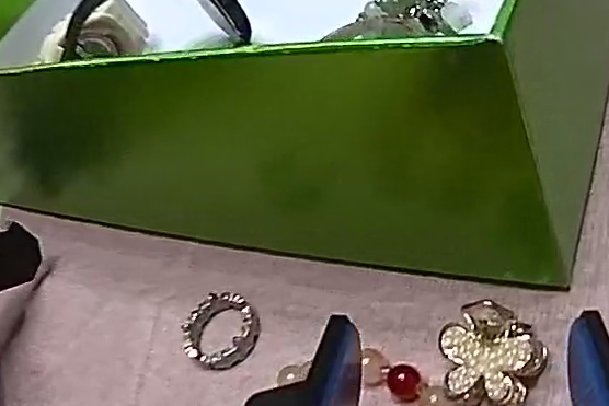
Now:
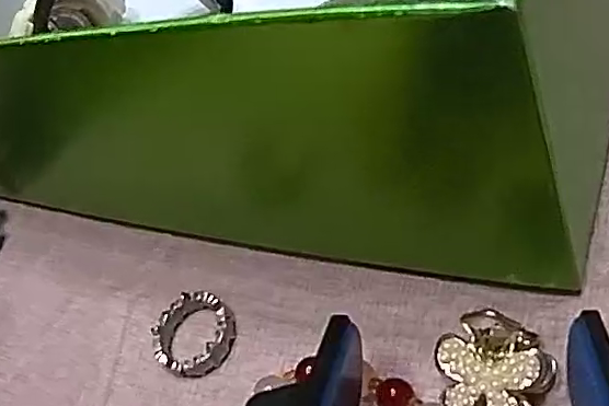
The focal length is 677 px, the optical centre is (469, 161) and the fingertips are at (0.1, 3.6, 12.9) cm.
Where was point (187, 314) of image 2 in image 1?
[215, 313]
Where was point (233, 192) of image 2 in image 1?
[253, 203]
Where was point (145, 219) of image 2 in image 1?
[169, 228]
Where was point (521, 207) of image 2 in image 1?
[515, 214]
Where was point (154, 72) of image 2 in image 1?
[177, 96]
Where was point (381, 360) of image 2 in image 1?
[391, 350]
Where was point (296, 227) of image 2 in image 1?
[311, 233]
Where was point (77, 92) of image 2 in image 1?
[103, 113]
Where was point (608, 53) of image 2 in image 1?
[595, 75]
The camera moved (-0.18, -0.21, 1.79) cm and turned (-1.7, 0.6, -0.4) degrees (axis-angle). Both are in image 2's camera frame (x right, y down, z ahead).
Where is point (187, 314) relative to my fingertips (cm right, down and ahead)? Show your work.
Same point in image 1: (215, 313)
Lens distortion: too large to triangulate
Estimated depth ≈ 15.5 cm
Right of the camera ≈ -7.0 cm
Down from the camera ≈ 3.8 cm
From the fingertips = (right, down, depth) - fingertips = (-7.0, 3.8, 15.5) - (0.1, 3.6, 12.9) = (-7.1, 0.2, 2.6) cm
Is that point where the fingertips would close? no
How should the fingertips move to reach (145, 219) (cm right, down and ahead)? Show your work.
Same point in image 1: (169, 228)
Lens distortion: too large to triangulate
Estimated depth ≈ 17.1 cm
Right of the camera ≈ -9.0 cm
Down from the camera ≈ 1.6 cm
From the fingertips = (right, down, depth) - fingertips = (-9.0, 1.6, 17.1) - (0.1, 3.6, 12.9) = (-9.1, -2.0, 4.2) cm
Is that point where the fingertips would close? no
